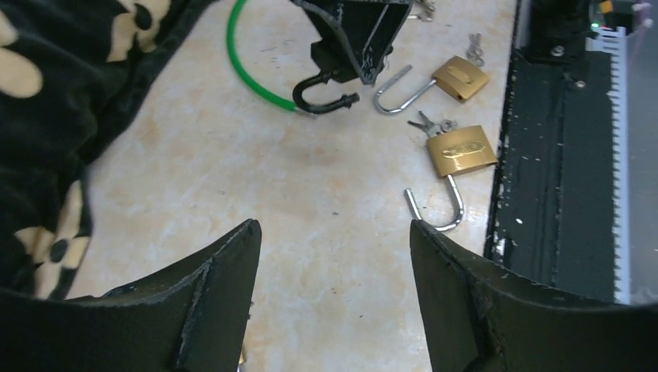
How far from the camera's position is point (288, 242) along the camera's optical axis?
0.381 metres

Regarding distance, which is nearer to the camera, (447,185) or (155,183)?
(447,185)

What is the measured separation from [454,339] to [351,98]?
0.756 ft

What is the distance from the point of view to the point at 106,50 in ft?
1.342

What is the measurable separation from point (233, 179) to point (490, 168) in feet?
1.008

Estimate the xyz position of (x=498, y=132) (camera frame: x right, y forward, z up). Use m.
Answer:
(0.198, 0.403, 0.065)

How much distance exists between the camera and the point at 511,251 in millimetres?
350

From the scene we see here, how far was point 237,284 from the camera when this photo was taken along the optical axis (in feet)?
0.386

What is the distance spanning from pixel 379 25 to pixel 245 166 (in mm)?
237

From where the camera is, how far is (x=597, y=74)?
411 mm

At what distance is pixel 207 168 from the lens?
0.428m

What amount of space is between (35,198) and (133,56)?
0.227 meters

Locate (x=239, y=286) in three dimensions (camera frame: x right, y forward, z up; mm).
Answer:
(-34, 120, -36)

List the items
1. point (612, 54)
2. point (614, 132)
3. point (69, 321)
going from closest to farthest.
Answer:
point (69, 321)
point (614, 132)
point (612, 54)

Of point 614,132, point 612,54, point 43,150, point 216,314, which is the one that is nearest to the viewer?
point 216,314

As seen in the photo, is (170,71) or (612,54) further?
(170,71)

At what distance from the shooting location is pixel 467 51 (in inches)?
17.77

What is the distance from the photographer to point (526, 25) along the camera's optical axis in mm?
451

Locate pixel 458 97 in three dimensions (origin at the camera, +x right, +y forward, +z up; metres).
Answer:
(0.156, 0.420, 0.112)

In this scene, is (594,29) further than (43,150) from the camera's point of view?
Yes

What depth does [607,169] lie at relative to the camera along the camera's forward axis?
36.7 cm

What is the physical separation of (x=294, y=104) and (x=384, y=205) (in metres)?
0.177
